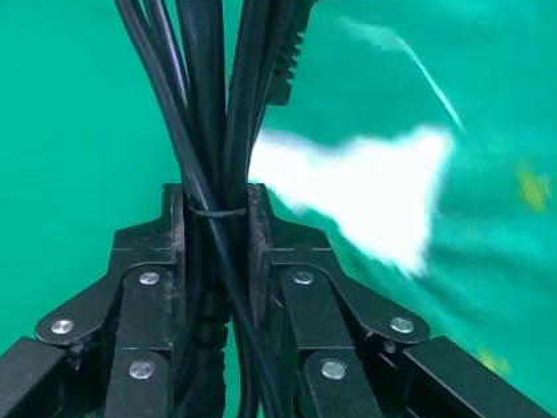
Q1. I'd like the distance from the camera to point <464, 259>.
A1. roughly 24.8 cm

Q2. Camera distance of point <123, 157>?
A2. roughly 27.8 cm

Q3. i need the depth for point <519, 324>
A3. roughly 24.5 cm

